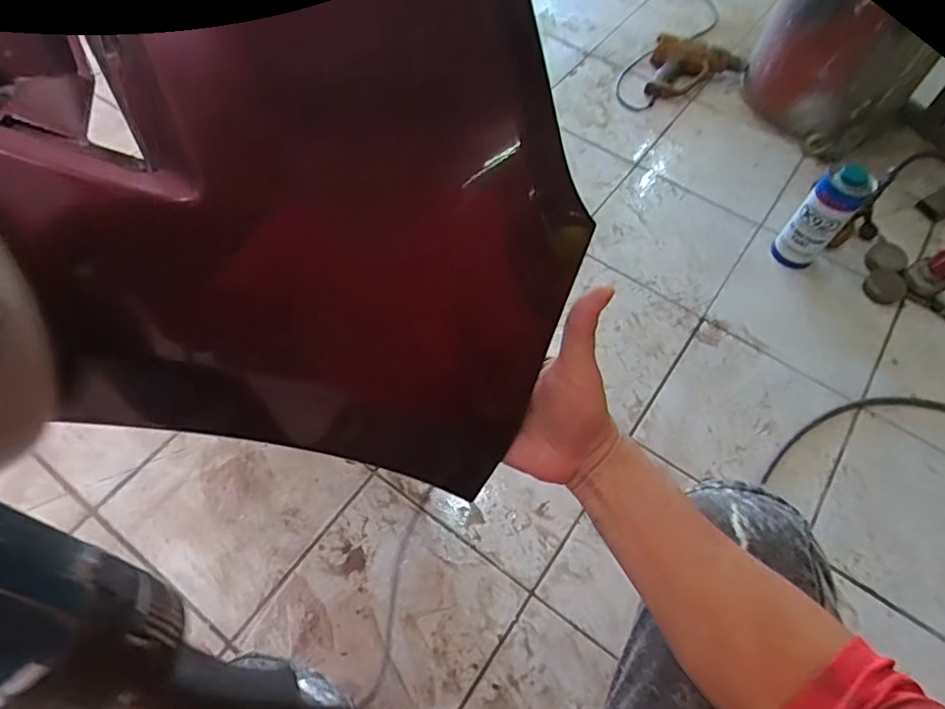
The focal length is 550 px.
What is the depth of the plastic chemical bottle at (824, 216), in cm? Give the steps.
Edge pixels: (863, 167), (779, 263)
True size across the view: about 24.1 cm
Size in the image = sqrt((863 - 779)^2 + (263 - 167)^2) = 128 px
Distance = focal length * true size / size in the image = 550 * 24.1 / 128 = 103.6 cm
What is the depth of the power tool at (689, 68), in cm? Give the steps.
Edge pixels: (644, 93), (740, 56)
True size across the view: about 25.1 cm
Size in the image = sqrt((740 - 644)^2 + (93 - 56)^2) = 103 px
Distance = focal length * true size / size in the image = 550 * 25.1 / 103 = 134.0 cm
